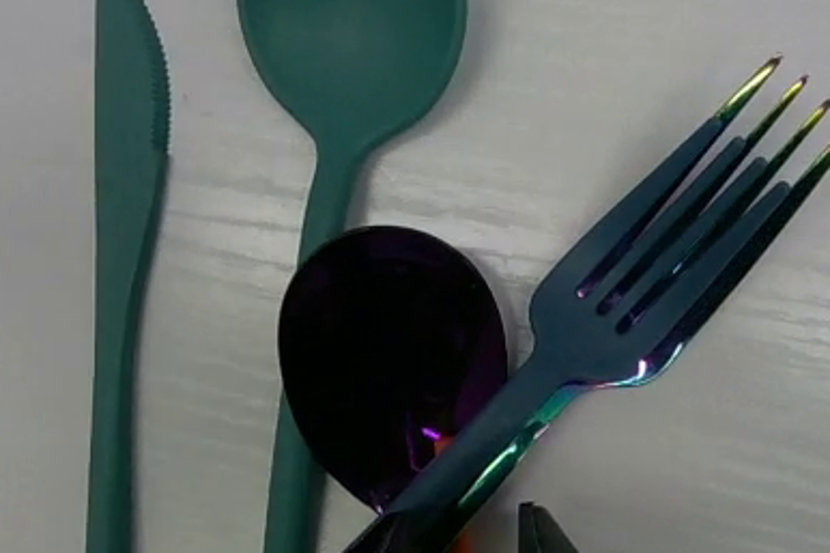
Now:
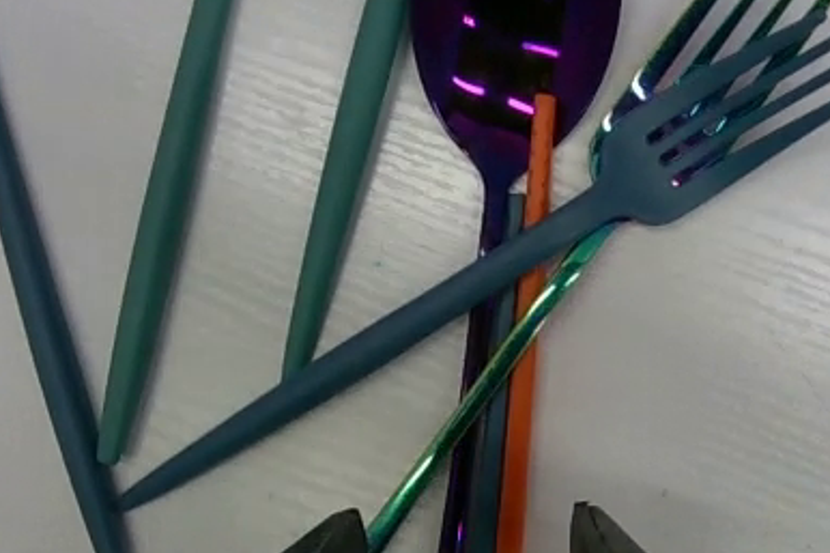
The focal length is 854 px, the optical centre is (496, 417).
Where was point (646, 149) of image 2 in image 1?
moved
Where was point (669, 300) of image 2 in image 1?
out of view
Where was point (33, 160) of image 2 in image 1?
out of view
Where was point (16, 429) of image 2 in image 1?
out of view
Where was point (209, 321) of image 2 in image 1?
out of view
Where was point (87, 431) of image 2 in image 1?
out of view
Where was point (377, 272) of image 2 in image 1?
out of view
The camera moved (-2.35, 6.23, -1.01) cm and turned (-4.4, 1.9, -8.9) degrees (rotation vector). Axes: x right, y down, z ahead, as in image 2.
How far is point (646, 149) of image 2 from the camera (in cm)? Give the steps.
Match in image 1: it moved, so can't triangulate
Depth by eye ≈ 16.7 cm
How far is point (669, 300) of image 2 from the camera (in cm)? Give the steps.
Match in image 1: out of view, so can't triangulate
Depth by eye ≈ 17.7 cm
